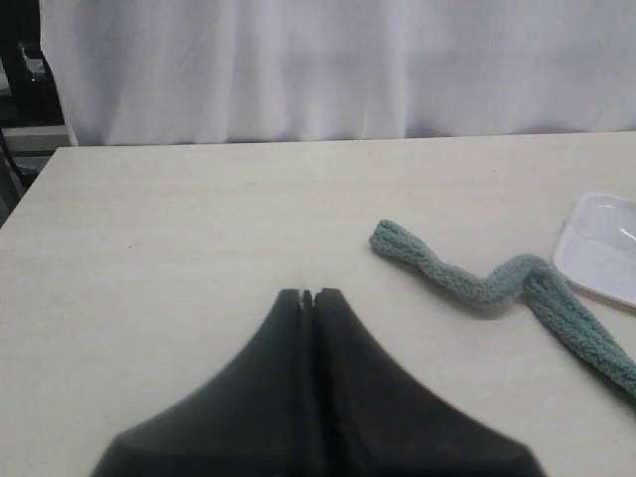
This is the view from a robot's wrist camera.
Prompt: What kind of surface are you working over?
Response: I'm over a pale, plain tabletop.

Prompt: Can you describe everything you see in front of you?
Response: I see a pale table with a long, fuzzy grey-green piece of fabric lying in a bent shape on the right side. Part of a shallow white tray or dish shows at the right edge, and a white curtain hangs behind the table. The dark fingers of my gripper are at the bottom of the view.

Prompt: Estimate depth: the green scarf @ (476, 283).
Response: 15.9 inches

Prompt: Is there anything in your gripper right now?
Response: No, my gripper doesn't appear to be holding anything.

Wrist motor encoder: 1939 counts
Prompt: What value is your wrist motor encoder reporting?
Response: My wrist motor encoder is reporting 1939 counts.

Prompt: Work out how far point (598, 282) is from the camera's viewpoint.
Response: 17.2 inches

